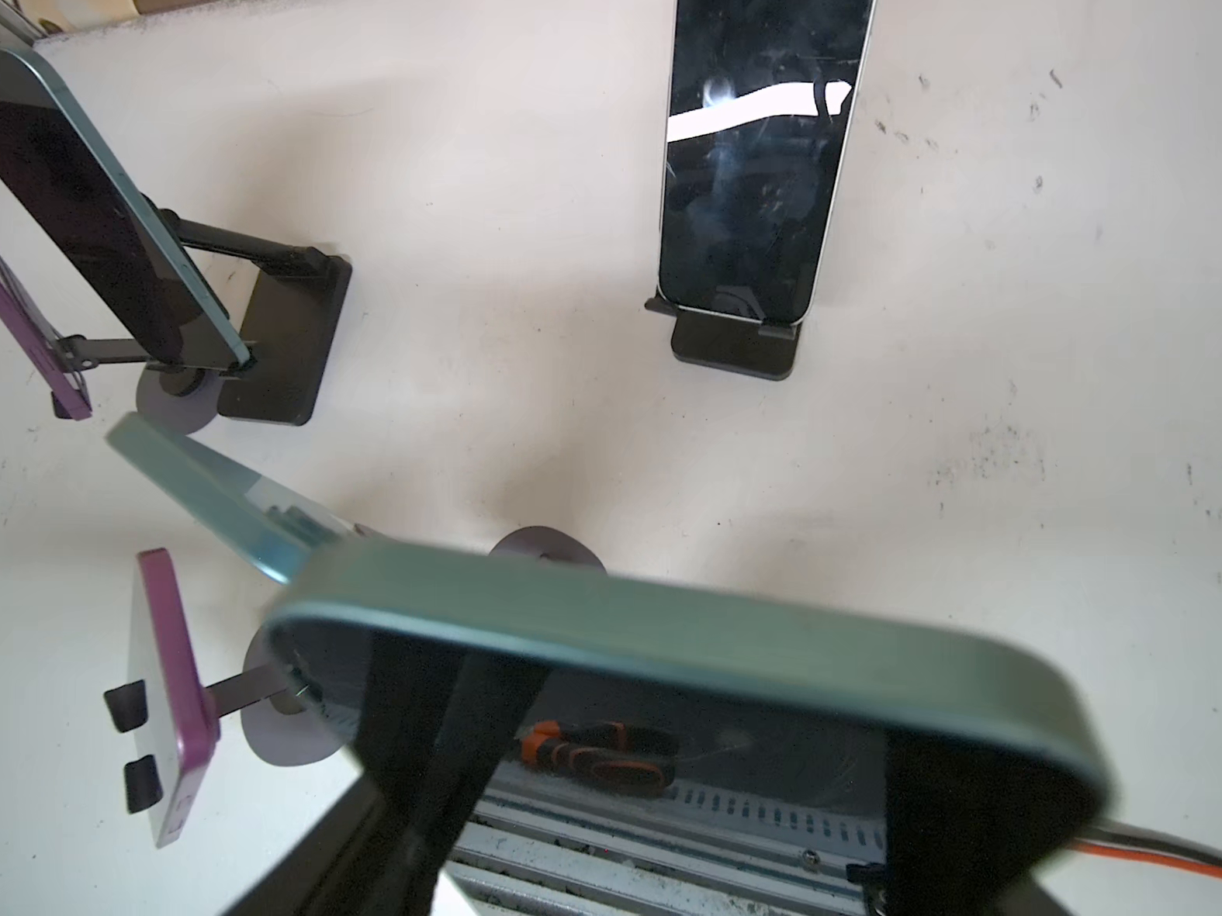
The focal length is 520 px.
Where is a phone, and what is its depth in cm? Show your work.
Position in the image: (770, 45)
Opposite edges: (667, 143), (840, 156)
Size in pixels = √((840 - 667)² + (156 - 143)²) = 173 px
Actual size ≈ 7.1 cm
Distance from the camera = focal length × actual size / size in pixels = 520 × 7.1 / 173 = 21.3 cm
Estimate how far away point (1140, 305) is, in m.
0.271
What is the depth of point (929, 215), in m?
0.305
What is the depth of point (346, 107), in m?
0.423
